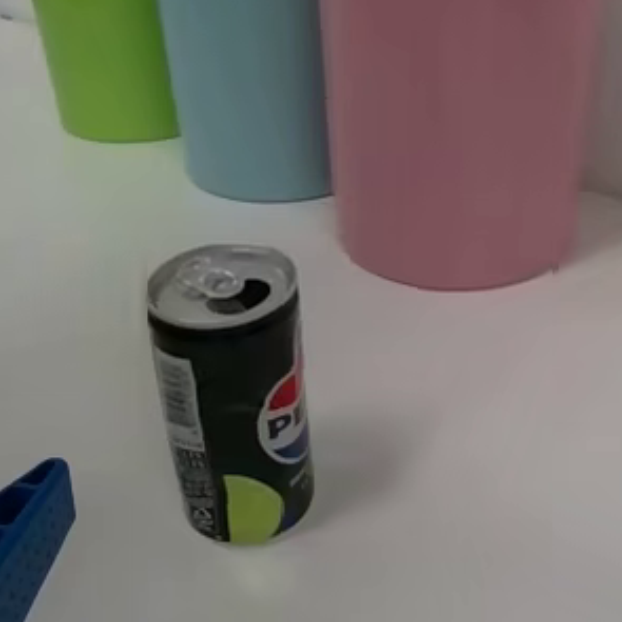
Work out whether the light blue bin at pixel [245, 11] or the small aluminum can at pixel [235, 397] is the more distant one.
light blue bin
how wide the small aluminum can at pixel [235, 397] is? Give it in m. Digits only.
0.051
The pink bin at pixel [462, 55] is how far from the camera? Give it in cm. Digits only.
40.5
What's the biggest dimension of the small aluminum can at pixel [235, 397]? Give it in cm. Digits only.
11.4
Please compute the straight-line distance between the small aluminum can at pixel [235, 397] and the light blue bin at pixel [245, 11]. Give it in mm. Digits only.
299
